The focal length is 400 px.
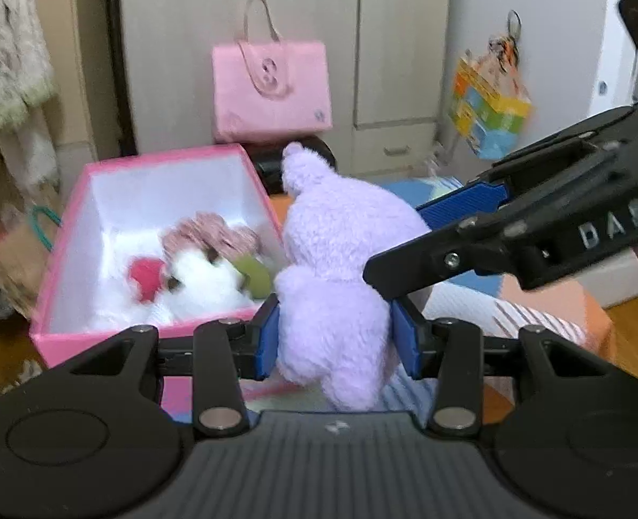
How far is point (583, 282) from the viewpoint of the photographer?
110.3cm

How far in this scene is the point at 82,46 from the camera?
92.2cm

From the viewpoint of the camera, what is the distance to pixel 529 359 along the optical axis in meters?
0.079

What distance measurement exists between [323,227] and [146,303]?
0.286 m

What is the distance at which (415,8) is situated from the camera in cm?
108.2

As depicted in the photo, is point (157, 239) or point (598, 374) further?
point (157, 239)

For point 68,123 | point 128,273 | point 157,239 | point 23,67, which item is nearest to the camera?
point 128,273

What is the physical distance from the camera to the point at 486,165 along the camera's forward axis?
1.169m

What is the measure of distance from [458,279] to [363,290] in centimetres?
34.4

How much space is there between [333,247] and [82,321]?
0.957 ft

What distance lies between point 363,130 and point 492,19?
57.4 cm

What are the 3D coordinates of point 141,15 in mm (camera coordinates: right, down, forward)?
(-485, -631, 842)

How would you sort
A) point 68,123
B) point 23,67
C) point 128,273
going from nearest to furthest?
1. point 128,273
2. point 23,67
3. point 68,123

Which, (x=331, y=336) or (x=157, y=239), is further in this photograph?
(x=157, y=239)

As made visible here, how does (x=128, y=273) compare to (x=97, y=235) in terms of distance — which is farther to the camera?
(x=97, y=235)

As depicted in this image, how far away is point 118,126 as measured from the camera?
48.75 inches

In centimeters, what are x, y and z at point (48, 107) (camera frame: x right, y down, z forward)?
(-85.4, -43.9, 97.4)

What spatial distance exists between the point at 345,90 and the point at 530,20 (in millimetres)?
617

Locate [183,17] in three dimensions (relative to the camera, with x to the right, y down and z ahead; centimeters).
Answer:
(-37.4, -63.5, 88.8)

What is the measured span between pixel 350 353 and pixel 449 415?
2.76 inches

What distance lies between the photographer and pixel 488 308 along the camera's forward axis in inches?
16.34

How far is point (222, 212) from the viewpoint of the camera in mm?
516

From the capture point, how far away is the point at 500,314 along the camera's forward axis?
406mm
